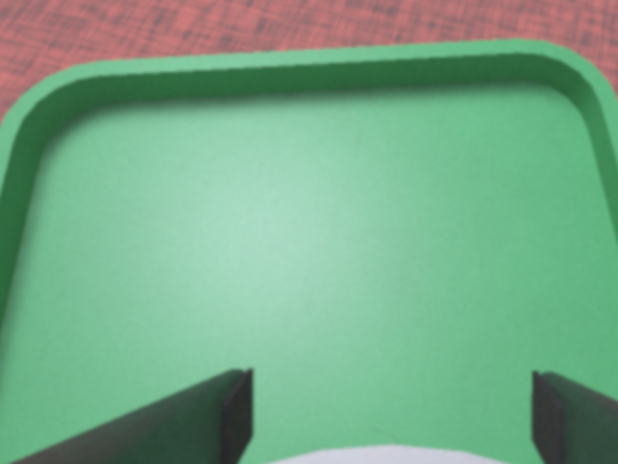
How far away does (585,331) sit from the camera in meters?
0.179

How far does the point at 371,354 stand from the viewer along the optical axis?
0.186 meters

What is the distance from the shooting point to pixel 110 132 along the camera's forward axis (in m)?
0.230

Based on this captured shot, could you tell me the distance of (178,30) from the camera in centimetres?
25.0

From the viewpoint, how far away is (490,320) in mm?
184

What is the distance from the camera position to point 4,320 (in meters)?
0.207

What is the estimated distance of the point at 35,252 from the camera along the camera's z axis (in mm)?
215

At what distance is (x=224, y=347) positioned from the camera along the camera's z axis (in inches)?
7.60
